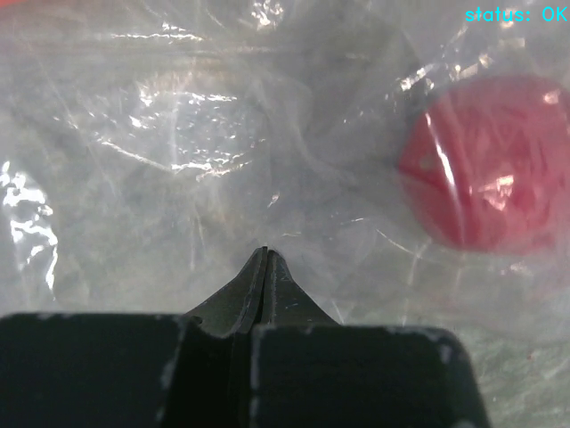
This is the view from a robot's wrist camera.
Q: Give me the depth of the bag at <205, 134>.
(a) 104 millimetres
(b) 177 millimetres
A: b
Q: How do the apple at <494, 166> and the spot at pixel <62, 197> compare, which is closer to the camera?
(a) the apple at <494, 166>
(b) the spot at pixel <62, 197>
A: a
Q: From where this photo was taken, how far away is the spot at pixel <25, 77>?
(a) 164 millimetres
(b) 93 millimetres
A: a
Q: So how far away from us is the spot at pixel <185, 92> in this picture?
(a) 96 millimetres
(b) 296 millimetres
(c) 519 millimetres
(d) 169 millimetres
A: d
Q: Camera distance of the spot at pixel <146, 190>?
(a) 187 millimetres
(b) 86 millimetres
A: a
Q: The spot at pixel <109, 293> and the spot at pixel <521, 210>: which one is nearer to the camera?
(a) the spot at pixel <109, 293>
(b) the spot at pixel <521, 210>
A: b
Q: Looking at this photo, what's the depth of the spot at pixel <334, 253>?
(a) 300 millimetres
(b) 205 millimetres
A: b
